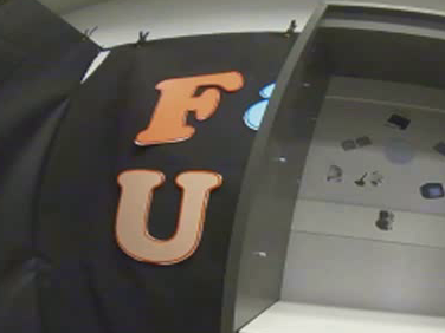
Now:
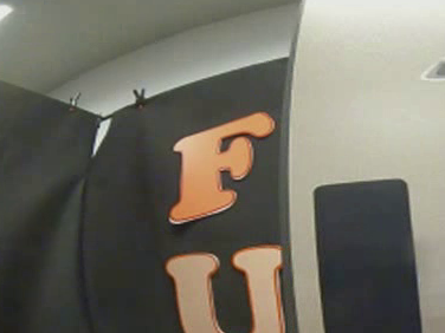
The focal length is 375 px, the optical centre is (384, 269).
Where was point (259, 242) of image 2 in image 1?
[202, 168]
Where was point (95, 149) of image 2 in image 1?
[87, 74]
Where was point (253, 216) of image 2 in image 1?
[203, 149]
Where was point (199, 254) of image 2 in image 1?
[149, 171]
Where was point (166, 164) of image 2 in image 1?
[144, 97]
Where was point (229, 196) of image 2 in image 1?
[188, 131]
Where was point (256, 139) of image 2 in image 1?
[224, 92]
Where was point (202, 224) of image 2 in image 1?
[160, 149]
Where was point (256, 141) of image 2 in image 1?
[224, 93]
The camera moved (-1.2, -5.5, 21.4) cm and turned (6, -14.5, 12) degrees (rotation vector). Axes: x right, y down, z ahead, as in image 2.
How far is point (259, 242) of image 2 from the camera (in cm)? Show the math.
Same point in image 1: (202, 168)
Lens distortion: too large to triangulate
Depth by eye ≈ 79.9 cm
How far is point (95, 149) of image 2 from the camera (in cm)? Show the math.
Same point in image 1: (87, 74)
Lens distortion: too large to triangulate
Depth by eye ≈ 82.8 cm
